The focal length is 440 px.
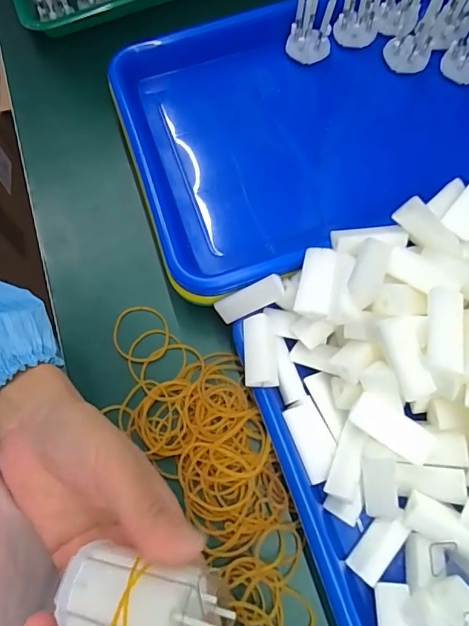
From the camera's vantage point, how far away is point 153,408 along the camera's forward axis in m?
0.31

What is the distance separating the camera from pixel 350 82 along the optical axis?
16.07 inches

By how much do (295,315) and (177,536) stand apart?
16.6 centimetres

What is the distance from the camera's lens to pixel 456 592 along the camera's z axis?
0.802ft

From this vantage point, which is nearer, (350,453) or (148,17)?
(350,453)

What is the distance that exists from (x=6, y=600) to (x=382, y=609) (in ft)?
0.65

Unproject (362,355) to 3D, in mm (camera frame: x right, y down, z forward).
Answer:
(75, 24, 271)

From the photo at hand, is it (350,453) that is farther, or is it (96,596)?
(350,453)

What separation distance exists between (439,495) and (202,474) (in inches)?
5.47

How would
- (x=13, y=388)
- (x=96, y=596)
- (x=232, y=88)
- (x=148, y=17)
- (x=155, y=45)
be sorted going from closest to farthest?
(x=96, y=596) < (x=13, y=388) < (x=155, y=45) < (x=232, y=88) < (x=148, y=17)

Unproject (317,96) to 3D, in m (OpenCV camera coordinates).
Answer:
(0.078, -0.209, 0.419)

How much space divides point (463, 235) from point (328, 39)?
221mm

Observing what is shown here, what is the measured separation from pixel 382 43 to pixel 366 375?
0.32 m

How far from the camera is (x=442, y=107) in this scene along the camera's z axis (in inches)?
15.85

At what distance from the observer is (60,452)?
206 millimetres

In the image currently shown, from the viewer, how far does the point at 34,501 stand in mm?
226

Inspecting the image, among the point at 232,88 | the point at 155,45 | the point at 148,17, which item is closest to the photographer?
the point at 155,45

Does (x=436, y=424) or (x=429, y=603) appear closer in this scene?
(x=429, y=603)

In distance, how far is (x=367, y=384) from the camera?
269mm

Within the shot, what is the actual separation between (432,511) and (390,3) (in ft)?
1.33

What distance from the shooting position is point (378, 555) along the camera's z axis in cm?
27.0

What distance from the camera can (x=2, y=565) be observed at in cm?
22.3

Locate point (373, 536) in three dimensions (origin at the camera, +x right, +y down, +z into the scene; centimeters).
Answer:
(8.1, 13.0, 27.7)
